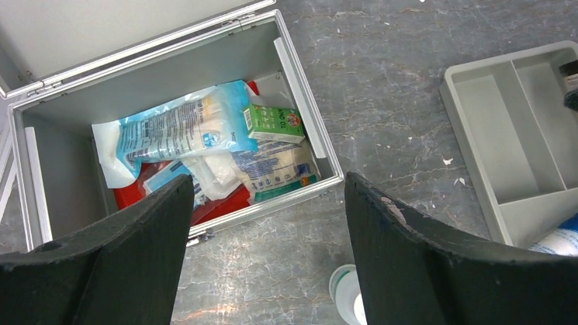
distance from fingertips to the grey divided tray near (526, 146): 34.6 cm
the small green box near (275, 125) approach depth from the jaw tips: 14.6 cm
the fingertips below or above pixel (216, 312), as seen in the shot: above
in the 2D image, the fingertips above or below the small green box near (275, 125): below
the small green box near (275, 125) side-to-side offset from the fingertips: right 0.6 cm
